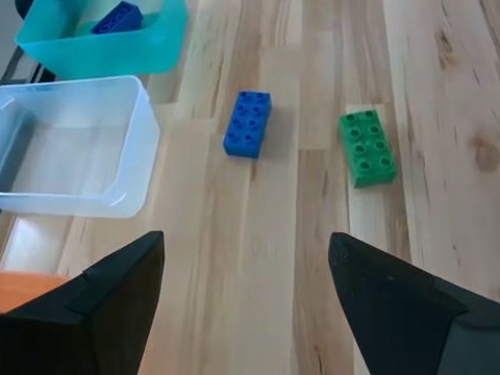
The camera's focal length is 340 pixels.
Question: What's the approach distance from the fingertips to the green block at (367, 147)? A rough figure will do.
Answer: 0.18 m

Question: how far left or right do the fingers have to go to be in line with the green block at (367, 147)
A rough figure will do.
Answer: 0.11 m right

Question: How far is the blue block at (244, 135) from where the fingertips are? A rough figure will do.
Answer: 0.21 m

